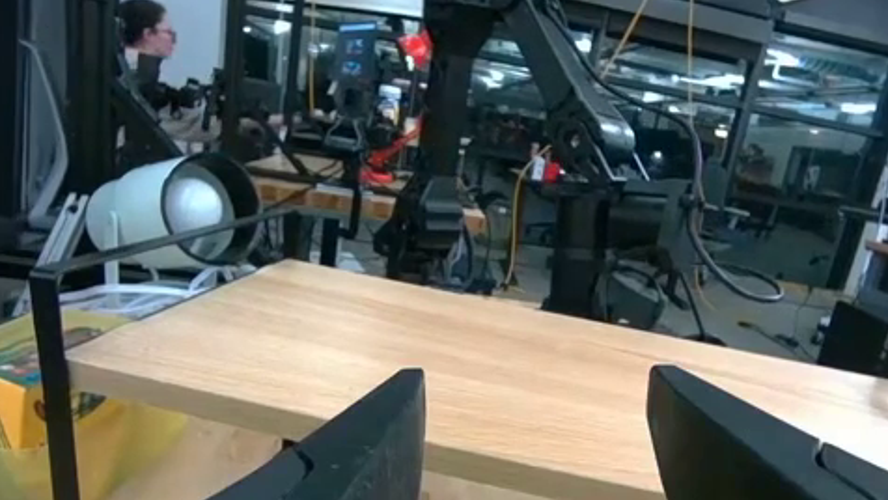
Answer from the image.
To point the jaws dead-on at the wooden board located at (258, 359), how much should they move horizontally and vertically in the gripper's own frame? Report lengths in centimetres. The gripper should go 11.2 cm left and 6.0 cm down.
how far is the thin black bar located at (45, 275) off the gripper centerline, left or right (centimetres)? It's 17.6 cm left.
